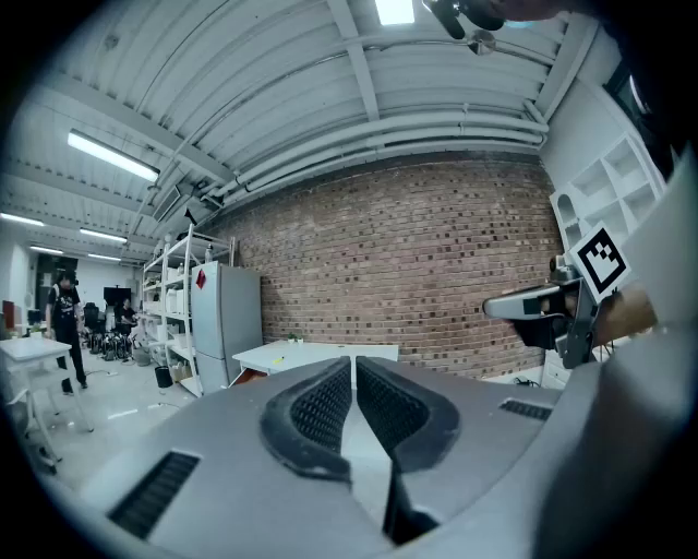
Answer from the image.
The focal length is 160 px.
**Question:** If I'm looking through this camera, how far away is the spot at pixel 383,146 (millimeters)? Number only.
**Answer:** 1327

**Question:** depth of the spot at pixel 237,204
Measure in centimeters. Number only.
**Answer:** 203.5

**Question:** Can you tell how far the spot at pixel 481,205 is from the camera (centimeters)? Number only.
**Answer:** 117.9

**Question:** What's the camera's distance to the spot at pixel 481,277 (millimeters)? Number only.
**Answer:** 1149

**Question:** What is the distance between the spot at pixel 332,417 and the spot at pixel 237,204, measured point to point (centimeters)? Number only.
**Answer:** 281.2

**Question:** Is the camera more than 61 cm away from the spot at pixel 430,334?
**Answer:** Yep.

